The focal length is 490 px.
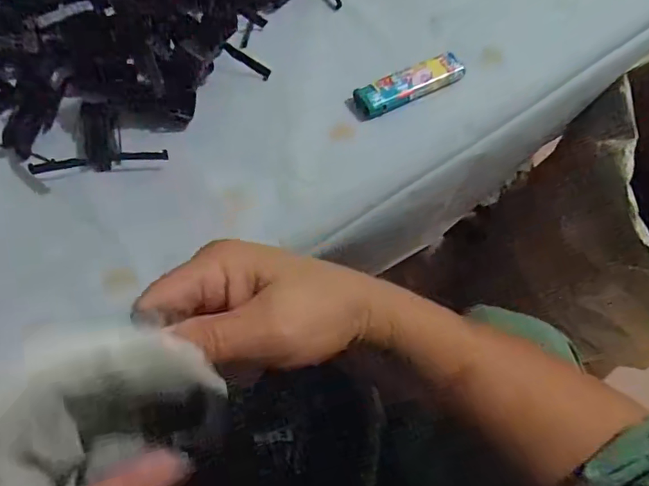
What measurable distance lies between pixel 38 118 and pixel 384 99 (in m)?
0.23

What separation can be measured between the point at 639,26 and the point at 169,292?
41.1 centimetres

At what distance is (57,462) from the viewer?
0.13m

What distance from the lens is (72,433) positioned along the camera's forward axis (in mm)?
139

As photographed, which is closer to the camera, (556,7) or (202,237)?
(202,237)

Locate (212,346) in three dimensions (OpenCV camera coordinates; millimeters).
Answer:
(-46, 42, 197)

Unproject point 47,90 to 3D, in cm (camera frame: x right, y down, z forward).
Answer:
(-18.9, -10.4, 33.0)

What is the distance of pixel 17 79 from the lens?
32.9 cm

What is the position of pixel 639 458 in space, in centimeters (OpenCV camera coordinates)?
(15.7, 10.8, 25.2)

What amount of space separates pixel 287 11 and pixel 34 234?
241 millimetres

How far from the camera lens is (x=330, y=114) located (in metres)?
0.34

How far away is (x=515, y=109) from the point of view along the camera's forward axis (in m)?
0.36

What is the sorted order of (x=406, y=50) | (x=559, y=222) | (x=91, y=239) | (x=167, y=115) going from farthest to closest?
(x=559, y=222) > (x=406, y=50) > (x=167, y=115) > (x=91, y=239)

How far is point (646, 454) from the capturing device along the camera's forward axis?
253 mm

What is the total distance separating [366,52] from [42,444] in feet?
1.05

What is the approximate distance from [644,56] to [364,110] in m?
0.27

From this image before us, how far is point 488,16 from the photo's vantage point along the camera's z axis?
38.8cm

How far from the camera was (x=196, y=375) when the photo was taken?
0.16 m

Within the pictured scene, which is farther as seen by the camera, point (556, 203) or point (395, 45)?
point (556, 203)

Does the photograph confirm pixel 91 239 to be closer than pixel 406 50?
Yes

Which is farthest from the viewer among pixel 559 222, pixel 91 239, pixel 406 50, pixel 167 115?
pixel 559 222

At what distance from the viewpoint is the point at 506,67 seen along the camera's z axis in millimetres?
368

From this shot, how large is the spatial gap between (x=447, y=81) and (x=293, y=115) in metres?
0.11
